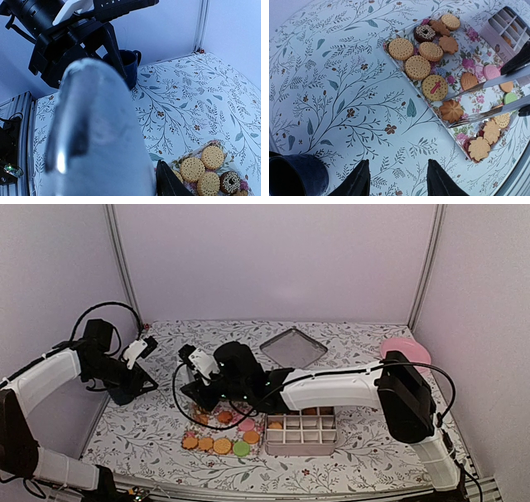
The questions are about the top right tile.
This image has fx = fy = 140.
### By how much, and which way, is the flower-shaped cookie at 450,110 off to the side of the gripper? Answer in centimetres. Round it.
9 centimeters right

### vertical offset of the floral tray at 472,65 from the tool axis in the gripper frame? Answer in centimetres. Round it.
3 centimeters up

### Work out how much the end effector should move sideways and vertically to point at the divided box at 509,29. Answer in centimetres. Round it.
29 centimeters right, 14 centimeters up

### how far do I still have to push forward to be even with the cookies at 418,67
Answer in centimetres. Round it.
Roughly 18 centimeters

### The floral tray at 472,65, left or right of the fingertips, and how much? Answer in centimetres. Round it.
16 centimeters right

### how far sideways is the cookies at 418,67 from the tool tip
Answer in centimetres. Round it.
4 centimeters right

